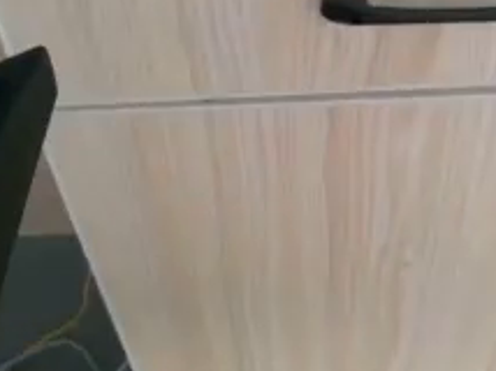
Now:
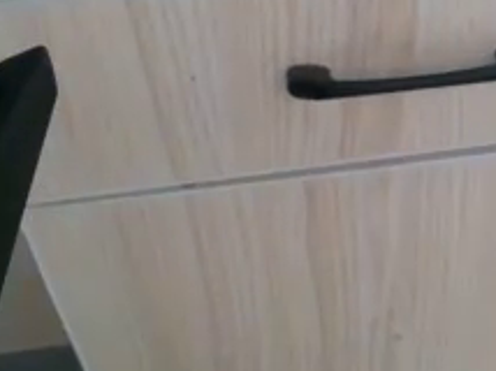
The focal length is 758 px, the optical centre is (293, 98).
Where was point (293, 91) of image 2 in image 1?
[326, 14]
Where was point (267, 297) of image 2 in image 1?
[280, 217]
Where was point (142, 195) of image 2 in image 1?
[161, 107]
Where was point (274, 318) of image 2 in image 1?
[285, 237]
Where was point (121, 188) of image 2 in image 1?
[140, 98]
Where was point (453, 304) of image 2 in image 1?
[466, 238]
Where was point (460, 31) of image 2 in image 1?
out of view
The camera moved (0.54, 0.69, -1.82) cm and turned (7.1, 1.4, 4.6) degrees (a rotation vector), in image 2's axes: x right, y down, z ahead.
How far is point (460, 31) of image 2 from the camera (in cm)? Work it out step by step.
Same point in image 1: out of view, so can't triangulate
Depth ≈ 38.1 cm
